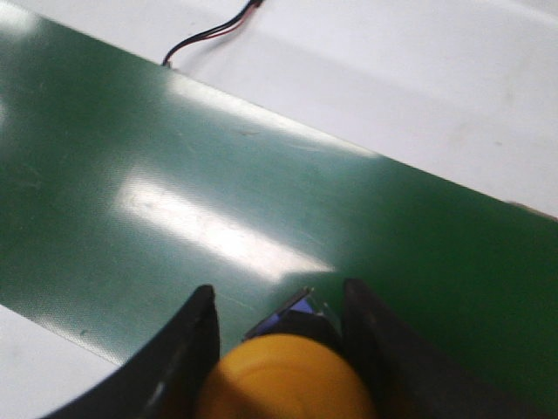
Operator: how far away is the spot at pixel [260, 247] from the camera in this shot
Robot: 21.2 cm
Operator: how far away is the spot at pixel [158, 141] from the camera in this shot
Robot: 22.6 cm
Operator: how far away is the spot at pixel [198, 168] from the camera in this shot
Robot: 22.1 cm
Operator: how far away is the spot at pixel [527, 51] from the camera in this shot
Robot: 29.3 cm
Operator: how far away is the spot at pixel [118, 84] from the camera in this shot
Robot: 23.3 cm
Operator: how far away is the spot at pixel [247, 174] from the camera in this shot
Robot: 21.8 cm
